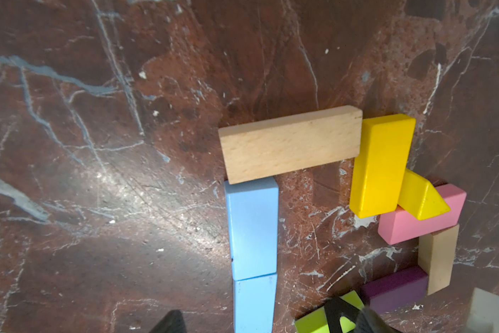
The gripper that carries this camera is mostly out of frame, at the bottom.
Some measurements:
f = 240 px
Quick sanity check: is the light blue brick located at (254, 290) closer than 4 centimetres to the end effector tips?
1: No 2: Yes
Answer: 1
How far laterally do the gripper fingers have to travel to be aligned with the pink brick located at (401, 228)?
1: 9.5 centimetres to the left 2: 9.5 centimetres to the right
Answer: 2
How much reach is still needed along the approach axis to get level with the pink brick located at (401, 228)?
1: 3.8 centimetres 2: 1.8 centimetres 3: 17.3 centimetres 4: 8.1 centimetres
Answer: 4
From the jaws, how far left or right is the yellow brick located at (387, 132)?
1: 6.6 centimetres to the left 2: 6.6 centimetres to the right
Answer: 2
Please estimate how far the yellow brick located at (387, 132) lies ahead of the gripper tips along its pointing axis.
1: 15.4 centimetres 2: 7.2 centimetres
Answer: 2
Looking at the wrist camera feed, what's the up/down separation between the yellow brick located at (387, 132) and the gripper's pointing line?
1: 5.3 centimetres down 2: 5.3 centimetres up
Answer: 2
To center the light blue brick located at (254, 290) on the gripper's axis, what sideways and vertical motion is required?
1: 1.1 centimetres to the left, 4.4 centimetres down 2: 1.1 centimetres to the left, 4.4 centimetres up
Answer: 1
